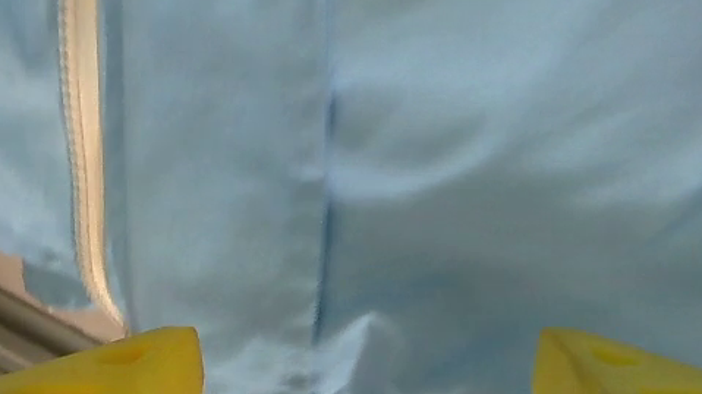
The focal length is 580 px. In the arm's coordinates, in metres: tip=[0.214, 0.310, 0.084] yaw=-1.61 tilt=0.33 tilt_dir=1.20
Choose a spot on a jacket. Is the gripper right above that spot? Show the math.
Jacket: pixel (554, 63)
Where the gripper would land: (434, 216)
Error right in the image ≈ 0.023 m
Error up in the image ≈ 0.040 m
Image right, in the arm's axes = (cos(yaw), sin(yaw)) = (cos(-1.61), sin(-1.61)) = (-0.039, -0.999)
Image up, in the arm's axes = (-sin(yaw), cos(yaw)) = (0.999, -0.039)
Move = error right · image right + error up · image up = 0.023 · (-0.039, -0.999) + 0.040 · (0.999, -0.039) = (0.039, -0.025) m
Target = tip + move = (0.214, 0.310) + (0.039, -0.025) = (0.253, 0.285) m
Length of the move = √(0.039² + (-0.025)²) = 0.046 m
Lined up (within 0.02 m)? 0.046 ≥ 0.02, so no
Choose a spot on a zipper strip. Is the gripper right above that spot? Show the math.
Zipper strip: pixel (84, 63)
Where the gripper would land: (434, 216)
Error right in the image ≈ -0.100 m
Error up in the image ≈ 0.031 m
Image right, in the arm's axes = (cos(yaw), sin(yaw)) = (cos(-1.61), sin(-1.61)) = (-0.039, -0.999)
Image up, in the arm's axes = (-sin(yaw), cos(yaw)) = (0.999, -0.039)
Move = error right · image right + error up · image up = -0.100 · (-0.039, -0.999) + 0.031 · (0.999, -0.039) = (0.035, 0.099) m
Target = tip + move = (0.214, 0.310) + (0.035, 0.099) = (0.249, 0.409) m
Length of the move = √(0.035² + 0.099²) = 0.105 m
Lined up (within 0.02 m)? 0.105 ≥ 0.02, so no
